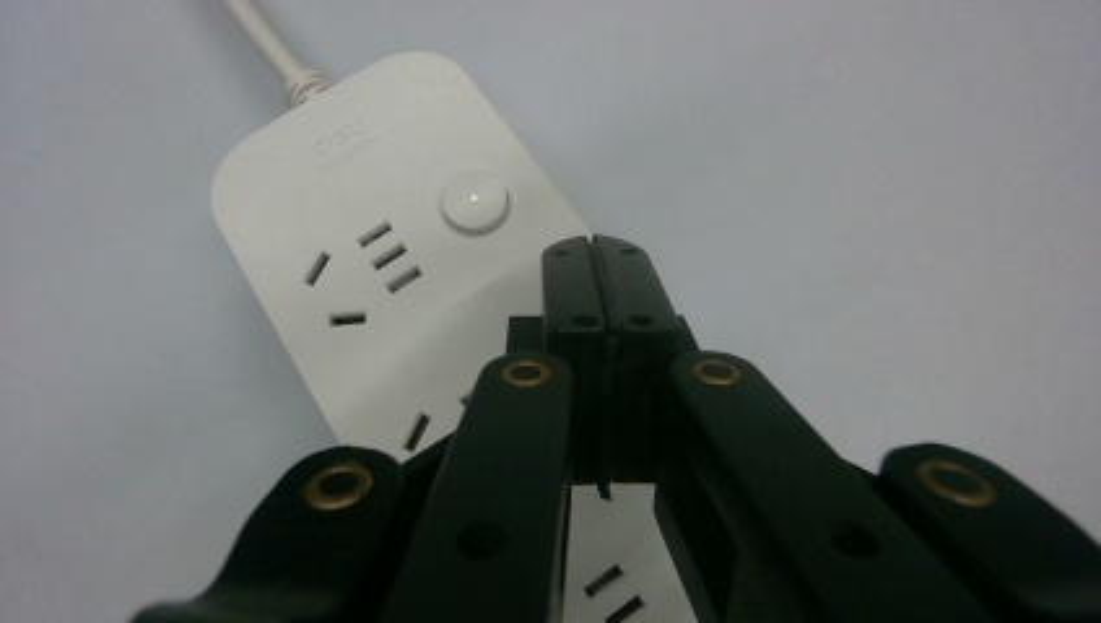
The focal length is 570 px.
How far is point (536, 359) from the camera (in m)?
0.08
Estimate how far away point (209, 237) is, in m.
0.16
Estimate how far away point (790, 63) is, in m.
0.17
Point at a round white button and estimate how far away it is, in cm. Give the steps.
Position in the image: (476, 193)
Edges: (442, 202), (507, 202)
Apparent span = 507 - 442 = 65 px
Real span ≈ 1.5 cm
Depth = focal length · real span / apparent span = 570 · 1.5 / 65 = 13.2 cm
